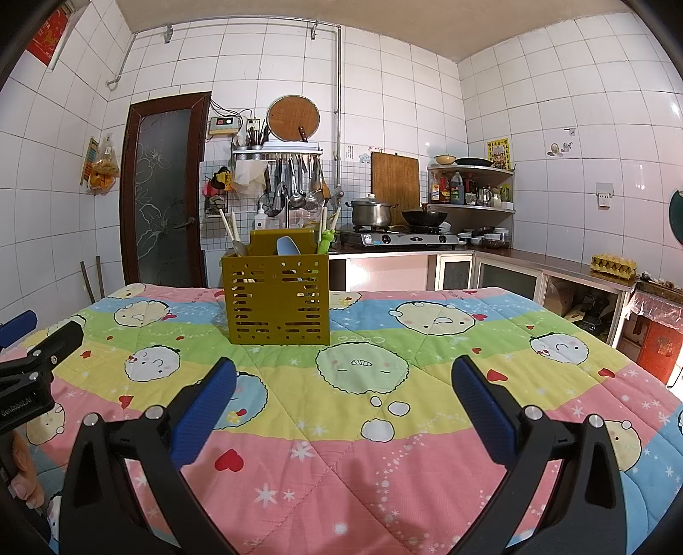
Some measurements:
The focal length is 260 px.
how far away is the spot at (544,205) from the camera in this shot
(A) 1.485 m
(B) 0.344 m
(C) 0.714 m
A
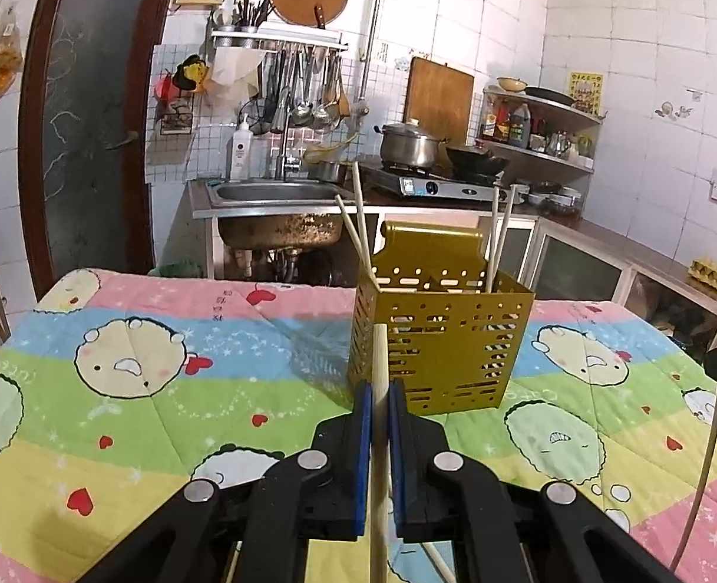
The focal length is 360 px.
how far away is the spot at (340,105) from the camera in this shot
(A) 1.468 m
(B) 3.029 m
A
